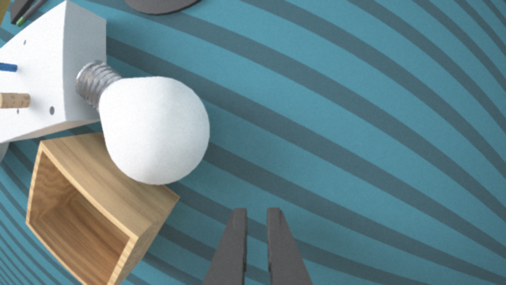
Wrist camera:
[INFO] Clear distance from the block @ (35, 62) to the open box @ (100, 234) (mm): 8 mm
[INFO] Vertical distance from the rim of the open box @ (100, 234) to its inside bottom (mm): 55 mm
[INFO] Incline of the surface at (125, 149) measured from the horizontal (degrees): 14 degrees
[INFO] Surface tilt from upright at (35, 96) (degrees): 90 degrees
